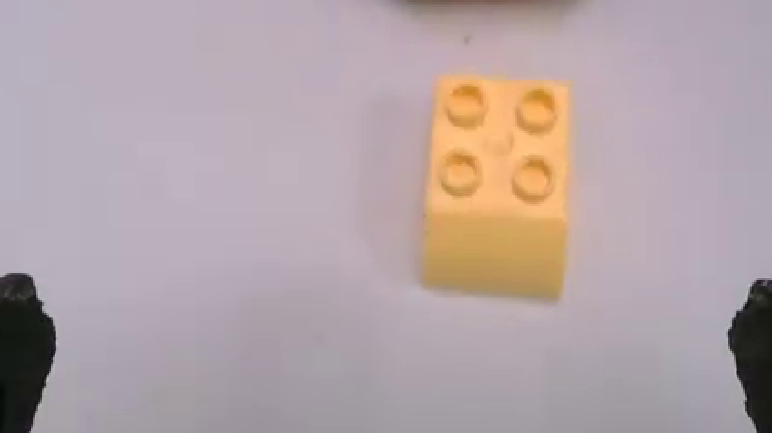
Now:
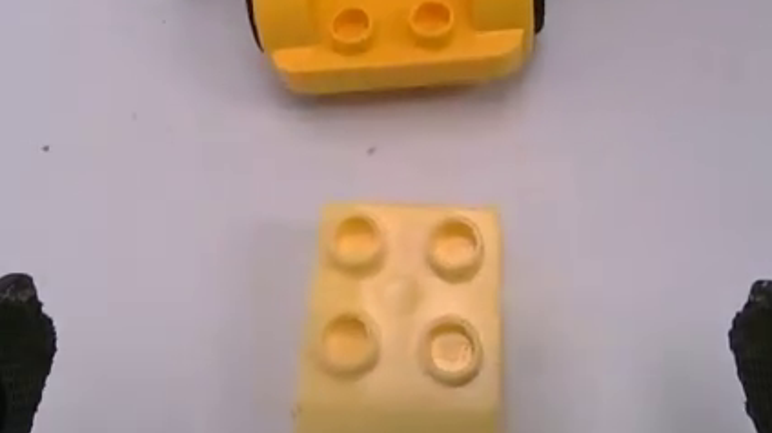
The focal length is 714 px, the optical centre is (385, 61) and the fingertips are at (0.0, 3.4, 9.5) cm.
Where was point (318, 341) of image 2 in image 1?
[439, 169]
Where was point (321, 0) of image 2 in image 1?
out of view
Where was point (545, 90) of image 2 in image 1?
out of view
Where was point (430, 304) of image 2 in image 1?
[519, 148]
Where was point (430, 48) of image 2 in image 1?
out of view
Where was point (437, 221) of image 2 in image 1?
[526, 90]
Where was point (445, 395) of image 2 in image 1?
[529, 208]
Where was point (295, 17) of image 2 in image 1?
out of view
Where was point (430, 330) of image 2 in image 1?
[519, 165]
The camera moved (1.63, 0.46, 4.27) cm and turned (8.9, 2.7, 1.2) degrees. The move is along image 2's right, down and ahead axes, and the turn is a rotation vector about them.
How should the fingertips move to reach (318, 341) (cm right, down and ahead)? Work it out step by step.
Match in image 1: (439, 169)
Lens distortion: small
With the camera's turn undone = (439, 169) rotated by (-8.9, -2.7, -1.2) degrees = (410, 285)
Shift in x = 410 − 318 = 92 px
Pixels from centre = 410 − 385 = 25 px
Depth = (focal length × move right − pixels from centre × move ahead) / shift = (714 × 1.63 − 25 × 4.27) / 92 = (1163.82 − 106.75) / 92 = 1057.07 / 92 = 11.5 cm
Right of the camera = (x − centre x) × depth / focal length = (318 − 385) × 11.5 / 714 = -1.1 cm
Down from the camera = (y − centre y) × depth / focal length = (341 − 61) × 11.5 / 714 = 4.5 cm
From the fingertips = (right, down, depth) − fingertips = (-1.1, 4.5, 11.5) − (0.0, 3.4, 9.5) = (-1.1, 1.1, 2.0) cm
Would the fingertips close on that exact spot? maybe
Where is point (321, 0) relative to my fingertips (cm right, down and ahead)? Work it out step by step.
Match in image 1: out of view, so can't triangulate
Estimated depth ≈ 15.0 cm
Right of the camera = (x − centre x) × depth / focal length = (321 − 385) × 15.0 / 714 = -1.3 cm
Down from the camera = (y − centre y) × depth / focal length = (0 − 61) × 15.0 / 714 = -1.3 cm
From the fingertips = (right, down, depth) − fingertips = (-1.3, -1.3, 15.0) − (0.0, 3.4, 9.5) = (-1.3, -4.7, 5.5) cm
Would the fingertips close on that exact spot? no
